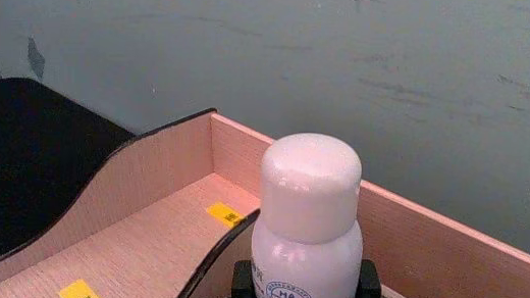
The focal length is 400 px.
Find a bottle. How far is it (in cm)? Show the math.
Pixel: (307, 244)
Opposite edges: (252, 246), (361, 246)
Size in the image = 361 - 252 = 109 px
Actual size ≈ 3.7 cm
Depth = focal length × actual size / size in the image = 400 × 3.7 / 109 = 13.6 cm
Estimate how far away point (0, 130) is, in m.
0.562
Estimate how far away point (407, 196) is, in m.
0.329
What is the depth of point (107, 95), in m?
0.583
